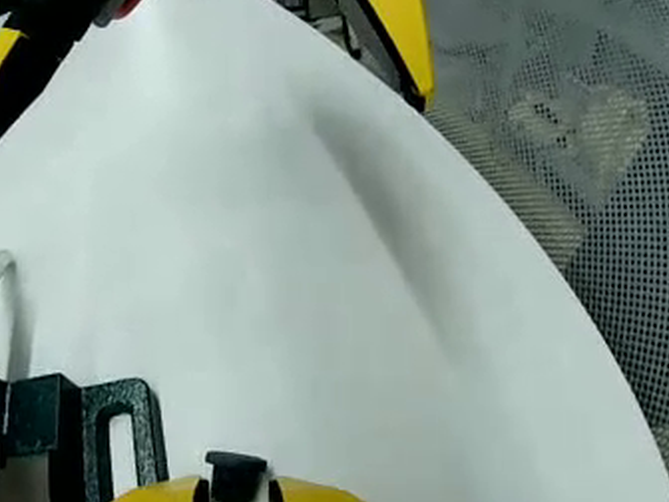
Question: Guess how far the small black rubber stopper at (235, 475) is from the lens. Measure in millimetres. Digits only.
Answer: 106

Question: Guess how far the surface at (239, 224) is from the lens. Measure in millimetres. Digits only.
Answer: 198

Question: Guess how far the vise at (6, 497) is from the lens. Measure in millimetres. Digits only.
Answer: 78

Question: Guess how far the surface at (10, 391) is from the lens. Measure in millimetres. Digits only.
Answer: 106

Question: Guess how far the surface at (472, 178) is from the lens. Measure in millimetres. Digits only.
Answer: 231

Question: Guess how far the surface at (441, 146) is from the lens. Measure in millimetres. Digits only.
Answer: 253

